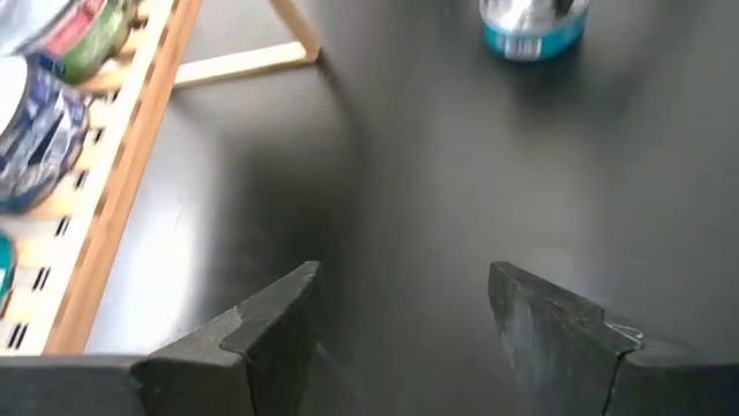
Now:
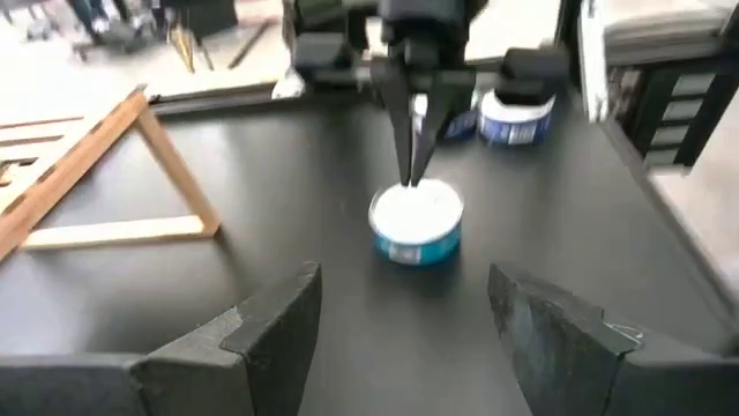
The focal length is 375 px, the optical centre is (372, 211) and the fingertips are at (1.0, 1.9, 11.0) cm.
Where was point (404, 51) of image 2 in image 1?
out of view
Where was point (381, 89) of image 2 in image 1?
out of view
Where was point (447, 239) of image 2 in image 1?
[573, 25]
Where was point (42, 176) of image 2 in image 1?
[173, 5]
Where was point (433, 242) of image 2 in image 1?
[556, 30]
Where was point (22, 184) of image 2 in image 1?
[161, 16]
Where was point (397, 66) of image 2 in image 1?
out of view
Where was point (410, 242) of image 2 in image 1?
[530, 32]
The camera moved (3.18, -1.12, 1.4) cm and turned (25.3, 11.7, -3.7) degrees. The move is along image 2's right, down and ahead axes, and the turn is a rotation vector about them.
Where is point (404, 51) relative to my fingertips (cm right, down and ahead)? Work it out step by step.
Same point in image 1: out of view, so can't triangulate
Depth ≈ 26.0 cm
Right of the camera = (x - centre x) · depth / focal length = (404 - 372) · 26.0 / 375 = 2.2 cm
Down from the camera = (y - centre y) · depth / focal length = (51 - 211) · 26.0 / 375 = -11.1 cm
From the fingertips = (right, down, depth) - fingertips = (2.2, -11.1, 26.0) - (1.0, 1.9, 11.0) = (1.2, -13.0, 15.0) cm
Would closing now pinch that exact spot? no
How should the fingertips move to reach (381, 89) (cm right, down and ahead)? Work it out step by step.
Same point in image 1: out of view, so can't triangulate
Depth ≈ 26.0 cm
Right of the camera = (x - centre x) · depth / focal length = (381 - 372) · 26.0 / 375 = 0.6 cm
Down from the camera = (y - centre y) · depth / focal length = (89 - 211) · 26.0 / 375 = -8.5 cm
From the fingertips = (right, down, depth) - fingertips = (0.6, -8.5, 26.0) - (1.0, 1.9, 11.0) = (-0.4, -10.4, 15.0) cm
Would closing now pinch that exact spot? no
